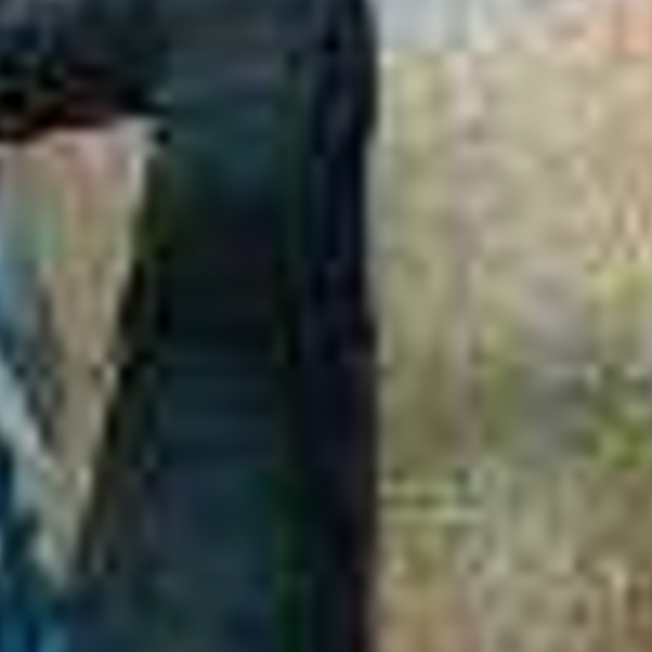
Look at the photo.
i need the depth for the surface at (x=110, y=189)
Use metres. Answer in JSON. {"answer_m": 0.285}
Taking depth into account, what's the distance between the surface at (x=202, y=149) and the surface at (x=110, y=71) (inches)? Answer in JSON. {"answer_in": 1.9}
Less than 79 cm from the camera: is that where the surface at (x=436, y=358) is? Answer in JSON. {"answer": true}
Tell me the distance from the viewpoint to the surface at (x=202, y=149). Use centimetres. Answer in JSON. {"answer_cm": 17.4}
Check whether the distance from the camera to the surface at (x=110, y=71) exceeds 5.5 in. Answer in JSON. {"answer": true}
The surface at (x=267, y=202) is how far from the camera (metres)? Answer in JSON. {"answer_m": 0.166}
